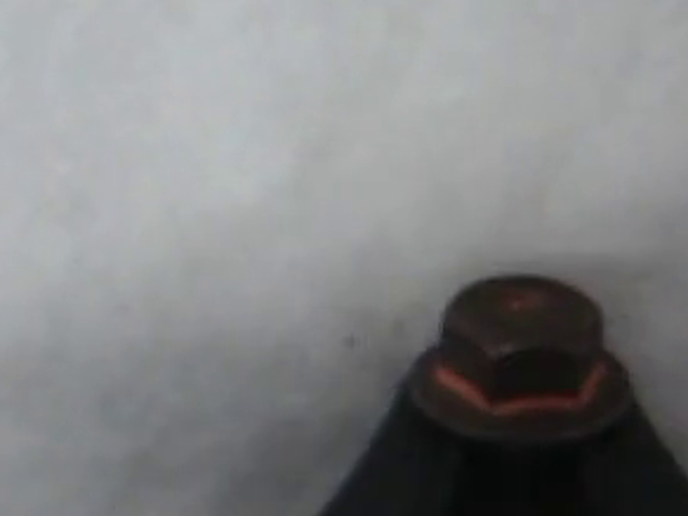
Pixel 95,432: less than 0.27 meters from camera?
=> Yep.
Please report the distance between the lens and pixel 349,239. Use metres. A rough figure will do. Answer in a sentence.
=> It's 0.11 meters away.
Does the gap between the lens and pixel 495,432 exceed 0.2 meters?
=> Nope.
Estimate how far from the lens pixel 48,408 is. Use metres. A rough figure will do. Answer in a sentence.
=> The camera is 0.12 meters from pixel 48,408.
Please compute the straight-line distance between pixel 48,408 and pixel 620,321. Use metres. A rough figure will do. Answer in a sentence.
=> It comes to 0.06 meters.
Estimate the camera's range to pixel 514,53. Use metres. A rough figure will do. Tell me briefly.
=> About 0.10 meters.
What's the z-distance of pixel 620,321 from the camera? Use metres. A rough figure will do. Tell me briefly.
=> Somewhere near 0.11 meters.
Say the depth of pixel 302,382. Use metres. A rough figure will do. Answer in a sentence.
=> I'd say 0.12 meters.
